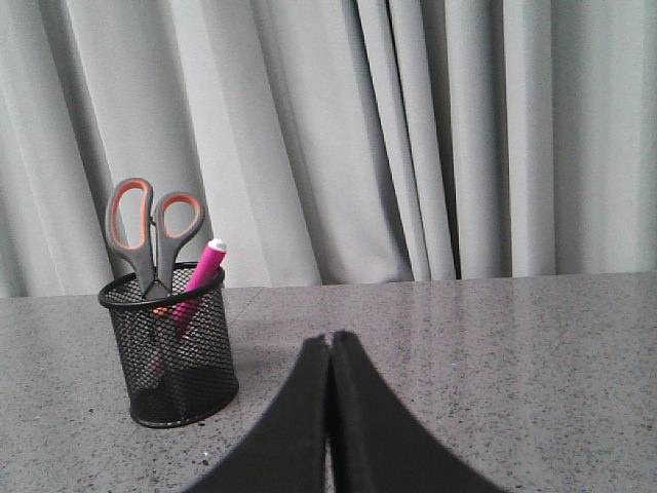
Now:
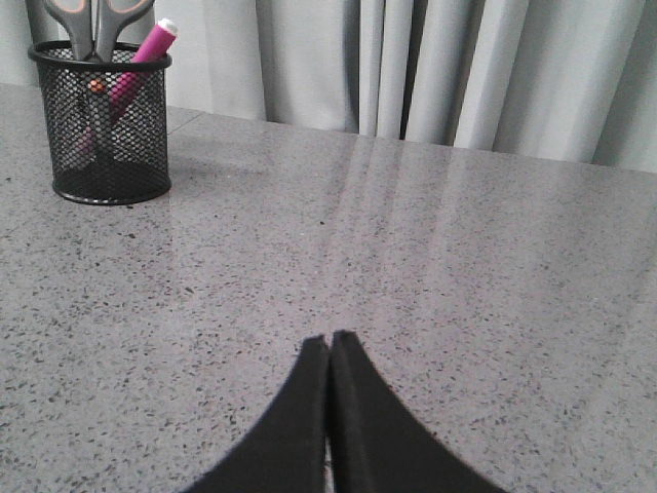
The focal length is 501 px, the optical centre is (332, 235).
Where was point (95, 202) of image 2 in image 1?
[169, 425]
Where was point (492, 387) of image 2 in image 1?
out of view
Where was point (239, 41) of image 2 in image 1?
[286, 219]
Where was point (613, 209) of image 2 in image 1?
out of view
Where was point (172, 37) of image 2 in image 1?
[223, 253]
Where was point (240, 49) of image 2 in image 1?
[288, 225]
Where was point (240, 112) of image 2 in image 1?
[296, 281]
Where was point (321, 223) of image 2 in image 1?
hidden
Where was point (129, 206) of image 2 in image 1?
[201, 423]
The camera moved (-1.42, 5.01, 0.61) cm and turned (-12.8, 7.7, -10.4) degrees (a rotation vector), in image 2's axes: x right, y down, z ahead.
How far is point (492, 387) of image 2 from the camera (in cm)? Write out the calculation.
Match in image 1: out of view, so can't triangulate
Depth by eye ≈ 23.0 cm
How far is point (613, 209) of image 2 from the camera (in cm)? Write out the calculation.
Match in image 1: out of view, so can't triangulate
Depth by eye ≈ 45.5 cm
